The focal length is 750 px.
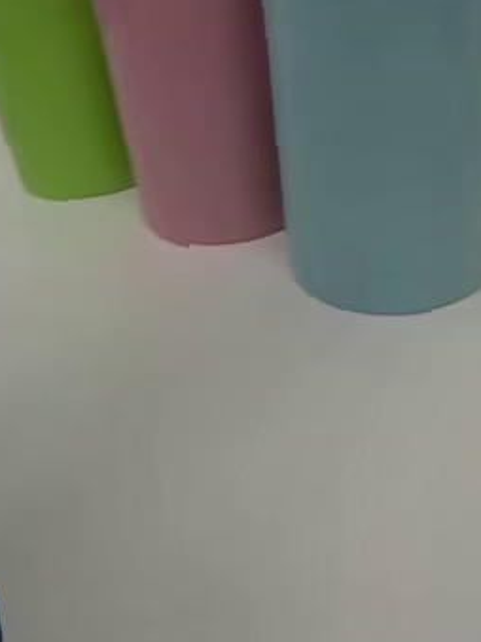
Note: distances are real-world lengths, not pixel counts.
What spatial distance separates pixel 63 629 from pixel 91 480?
0.094m

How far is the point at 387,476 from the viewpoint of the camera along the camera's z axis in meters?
0.381

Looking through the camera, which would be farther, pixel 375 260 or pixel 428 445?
pixel 375 260

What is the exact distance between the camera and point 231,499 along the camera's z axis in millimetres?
381

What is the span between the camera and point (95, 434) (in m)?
0.434

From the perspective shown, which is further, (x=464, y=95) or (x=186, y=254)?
(x=186, y=254)

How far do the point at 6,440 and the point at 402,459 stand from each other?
0.753 ft

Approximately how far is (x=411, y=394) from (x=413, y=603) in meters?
0.144

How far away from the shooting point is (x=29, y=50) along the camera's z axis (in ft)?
2.094

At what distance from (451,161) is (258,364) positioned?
170 mm

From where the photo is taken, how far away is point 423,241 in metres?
0.479

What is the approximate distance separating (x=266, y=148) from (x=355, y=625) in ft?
1.221

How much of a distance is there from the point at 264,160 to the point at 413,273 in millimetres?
158

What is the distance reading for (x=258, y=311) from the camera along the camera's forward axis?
0.525 m

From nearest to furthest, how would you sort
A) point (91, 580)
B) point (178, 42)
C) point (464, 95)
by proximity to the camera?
point (91, 580) < point (464, 95) < point (178, 42)

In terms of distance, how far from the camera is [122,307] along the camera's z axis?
0.546 m

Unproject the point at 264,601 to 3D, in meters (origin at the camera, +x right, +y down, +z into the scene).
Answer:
(0.011, 0.127, 0.327)

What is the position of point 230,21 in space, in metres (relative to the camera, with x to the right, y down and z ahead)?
(-0.006, -0.198, 0.515)

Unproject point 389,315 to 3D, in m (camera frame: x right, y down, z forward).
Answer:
(0.101, -0.003, 0.504)

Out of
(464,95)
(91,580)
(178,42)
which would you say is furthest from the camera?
(178,42)

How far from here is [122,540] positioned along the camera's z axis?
0.365 m

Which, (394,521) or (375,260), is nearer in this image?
(394,521)

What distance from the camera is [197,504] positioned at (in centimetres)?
38.1
